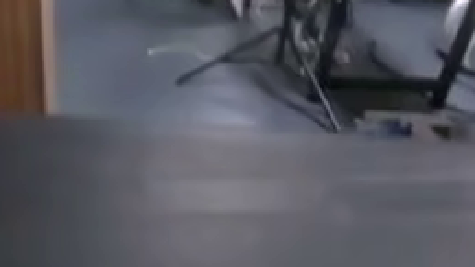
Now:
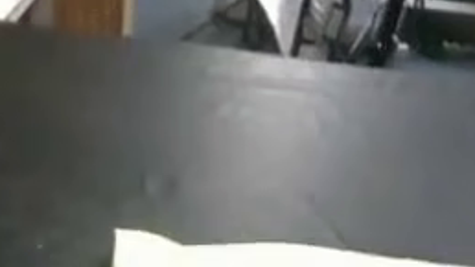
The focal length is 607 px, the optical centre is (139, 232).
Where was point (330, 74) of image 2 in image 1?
[322, 158]
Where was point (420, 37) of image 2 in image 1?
out of view
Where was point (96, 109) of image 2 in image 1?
out of view
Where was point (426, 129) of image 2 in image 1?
out of view
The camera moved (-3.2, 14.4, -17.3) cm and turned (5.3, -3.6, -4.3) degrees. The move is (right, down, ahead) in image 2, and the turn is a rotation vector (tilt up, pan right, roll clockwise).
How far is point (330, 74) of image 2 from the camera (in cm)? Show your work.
Match in image 1: (322, 158)
Lens distortion: small
Corrected for the turn = (322, 158) rotated by (-5.3, 3.6, 4.3) degrees = (366, 229)
Disparity in y = 229 - 74 = 155 px
Pixels from centre = 229 - 232 = -3 px
Depth = (focal length * move down - pixels from centre * move ahead) / disparity = (607 * 14.4 - (-3) * (-17.3)) / 155 = (8740.8 - 51.9) / 155 = 8688.9 / 155 = 56.1 cm
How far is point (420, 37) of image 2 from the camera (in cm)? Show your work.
Match in image 1: out of view, so can't triangulate
Estimated depth ~ 371.0 cm
